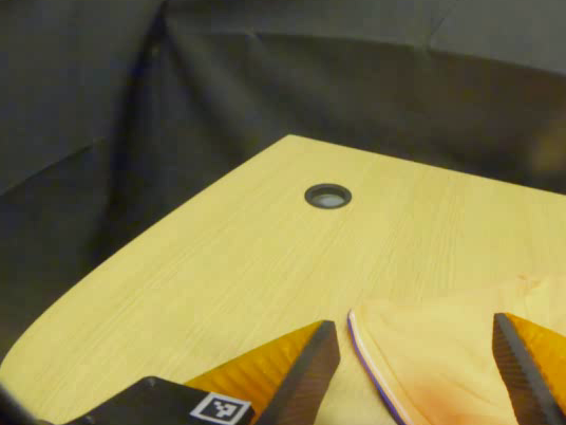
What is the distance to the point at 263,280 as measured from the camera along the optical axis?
30.1 centimetres

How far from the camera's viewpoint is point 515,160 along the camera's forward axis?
40.7cm

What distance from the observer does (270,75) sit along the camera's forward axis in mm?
582

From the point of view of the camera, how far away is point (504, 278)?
26.6 centimetres

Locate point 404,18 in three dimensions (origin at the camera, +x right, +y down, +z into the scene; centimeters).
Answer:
(15.9, -33.1, 40.5)

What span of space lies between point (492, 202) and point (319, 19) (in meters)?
0.434

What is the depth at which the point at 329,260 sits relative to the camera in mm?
319

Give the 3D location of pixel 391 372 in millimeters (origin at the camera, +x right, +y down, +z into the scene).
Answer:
(63, 130, 206)

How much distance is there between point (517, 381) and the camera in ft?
0.277

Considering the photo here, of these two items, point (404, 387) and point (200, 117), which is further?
point (200, 117)

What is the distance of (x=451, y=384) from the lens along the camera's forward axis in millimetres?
188

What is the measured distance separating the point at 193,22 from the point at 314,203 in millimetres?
563

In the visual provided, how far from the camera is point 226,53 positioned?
615mm

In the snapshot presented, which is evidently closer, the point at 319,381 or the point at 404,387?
the point at 319,381

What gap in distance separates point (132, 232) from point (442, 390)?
3.130ft

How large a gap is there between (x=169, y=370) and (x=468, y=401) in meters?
0.210

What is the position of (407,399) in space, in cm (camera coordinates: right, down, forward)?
(6.6, 14.4, 18.5)

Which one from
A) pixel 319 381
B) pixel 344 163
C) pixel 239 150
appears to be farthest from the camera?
pixel 239 150

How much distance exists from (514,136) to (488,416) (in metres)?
0.427

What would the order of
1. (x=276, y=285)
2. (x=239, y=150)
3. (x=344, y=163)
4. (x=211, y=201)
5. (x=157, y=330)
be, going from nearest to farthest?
(x=157, y=330), (x=276, y=285), (x=211, y=201), (x=344, y=163), (x=239, y=150)

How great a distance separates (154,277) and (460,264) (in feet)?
0.973

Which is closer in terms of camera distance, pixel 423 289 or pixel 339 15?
pixel 423 289

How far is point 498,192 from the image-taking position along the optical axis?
39.8cm
